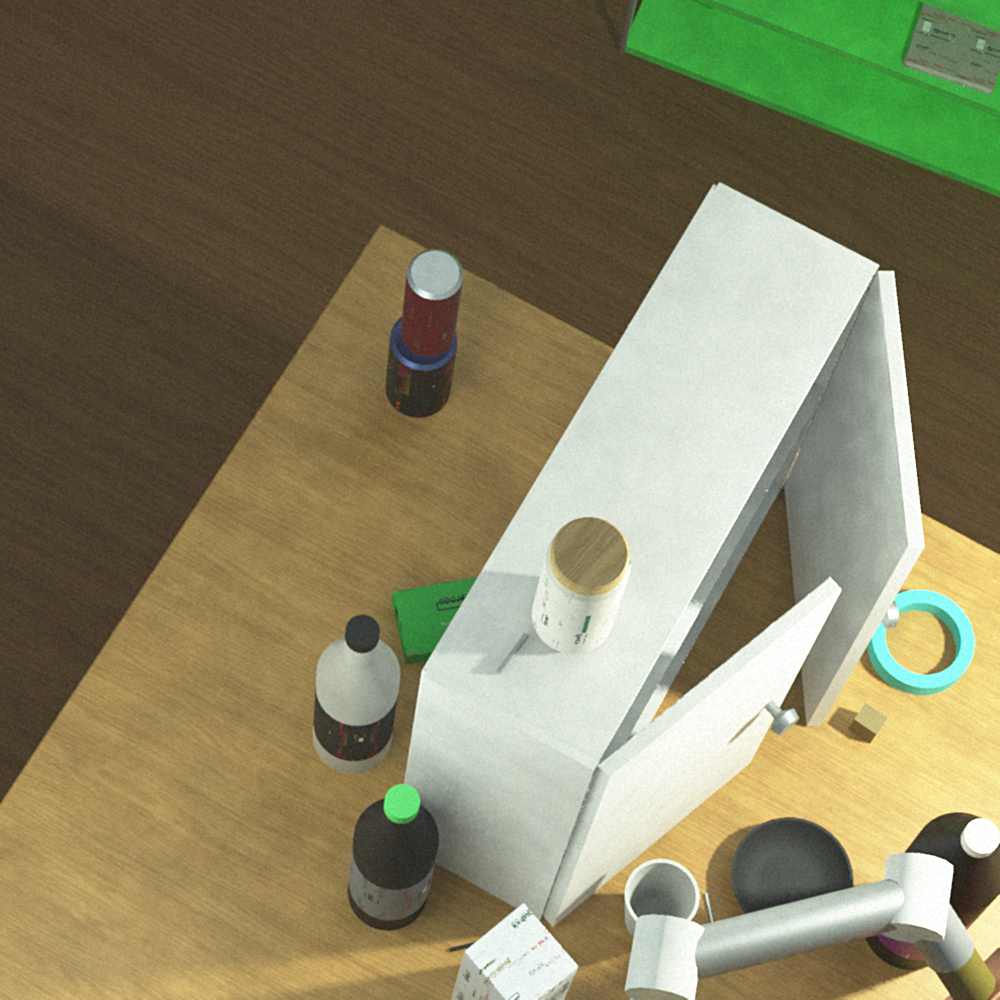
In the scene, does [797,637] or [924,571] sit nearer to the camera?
[797,637]

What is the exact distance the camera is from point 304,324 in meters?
3.776

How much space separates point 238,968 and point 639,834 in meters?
0.396

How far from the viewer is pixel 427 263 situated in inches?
107.64

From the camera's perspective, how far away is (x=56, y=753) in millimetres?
2792

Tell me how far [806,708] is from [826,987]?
273 mm

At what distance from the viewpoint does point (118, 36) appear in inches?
154.17

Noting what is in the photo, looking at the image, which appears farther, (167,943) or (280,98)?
(280,98)

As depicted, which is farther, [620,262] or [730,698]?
[620,262]

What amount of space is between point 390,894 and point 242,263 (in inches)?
53.89

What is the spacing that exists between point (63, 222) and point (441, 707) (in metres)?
1.606

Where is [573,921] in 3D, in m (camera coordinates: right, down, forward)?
(0.070, 0.399, 2.769)

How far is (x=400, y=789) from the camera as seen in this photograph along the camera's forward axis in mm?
2492

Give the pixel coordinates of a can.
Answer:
(431,302)

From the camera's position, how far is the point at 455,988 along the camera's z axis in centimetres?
267.0

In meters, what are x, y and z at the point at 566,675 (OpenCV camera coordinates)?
(0.053, 0.141, 2.348)

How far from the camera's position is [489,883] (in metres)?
2.746

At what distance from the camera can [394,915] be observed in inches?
106.24
